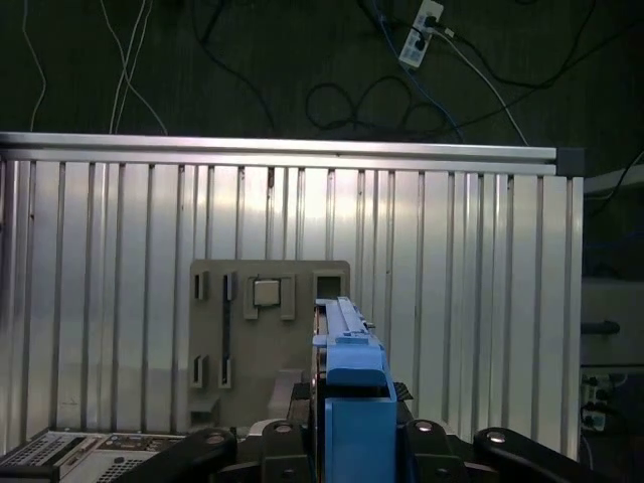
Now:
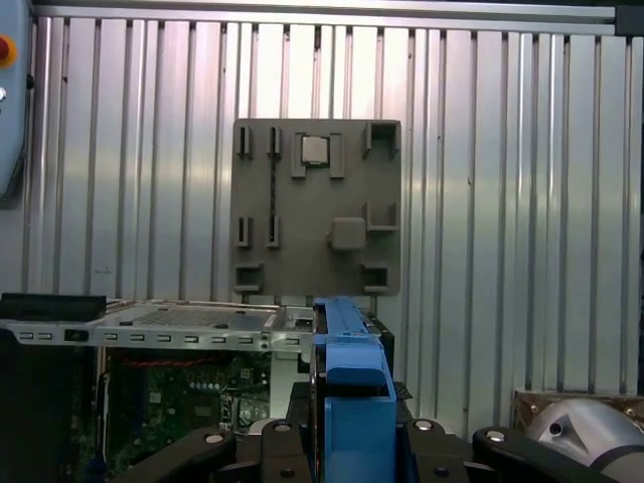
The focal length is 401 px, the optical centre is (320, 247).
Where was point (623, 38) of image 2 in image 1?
[564, 178]
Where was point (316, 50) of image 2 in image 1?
[270, 189]
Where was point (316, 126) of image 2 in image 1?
[268, 267]
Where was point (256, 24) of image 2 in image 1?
[212, 166]
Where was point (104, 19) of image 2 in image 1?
[68, 162]
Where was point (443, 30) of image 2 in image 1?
[391, 171]
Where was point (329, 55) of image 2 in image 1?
[282, 195]
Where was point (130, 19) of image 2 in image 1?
[92, 162]
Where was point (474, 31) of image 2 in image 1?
[422, 171]
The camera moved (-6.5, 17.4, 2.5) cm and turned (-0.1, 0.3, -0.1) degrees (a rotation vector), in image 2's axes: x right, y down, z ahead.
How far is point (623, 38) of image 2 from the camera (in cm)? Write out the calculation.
In image 1: (564, 178)
Lens distortion: small
With the camera's turn undone = (564, 178) rotated by (0.1, -0.3, 0.1) degrees = (561, 178)
Shift in y = 178 - 38 = 140 px
Pixels from centre = 178 - 247 = -69 px
Depth = (focal length · move down - pixels from centre · move ahead) / shift = (401 · 17.4 - (-69) · 2.5) / 140 = (6977.4 - (-172.5)) / 140 = 7149.9 / 140 = 51.1 cm
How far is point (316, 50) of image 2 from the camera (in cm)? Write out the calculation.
In image 1: (270, 189)
Lens distortion: small
With the camera's turn undone = (270, 189) rotated by (0.1, -0.3, 0.1) degrees = (268, 188)
Shift in y = 188 - 50 = 138 px
Pixels from centre = 188 - 247 = -59 px
Depth = (focal length · move down - pixels from centre · move ahead) / shift = (401 · 17.4 - (-59) · 2.5) / 138 = (6977.4 - (-147.5)) / 138 = 7124.9 / 138 = 51.6 cm
